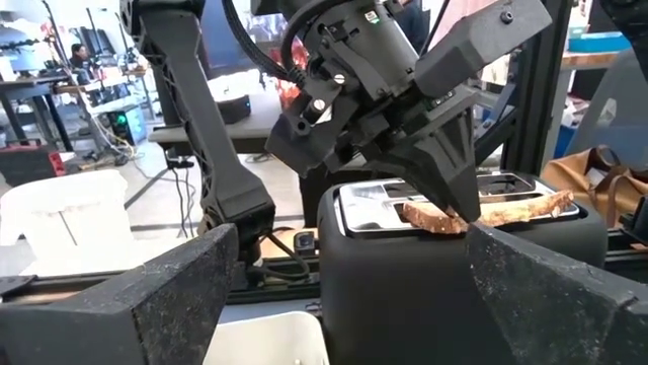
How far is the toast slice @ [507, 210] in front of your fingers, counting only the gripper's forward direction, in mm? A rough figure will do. 128
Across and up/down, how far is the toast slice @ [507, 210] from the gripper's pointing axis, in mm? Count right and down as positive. 126, 46
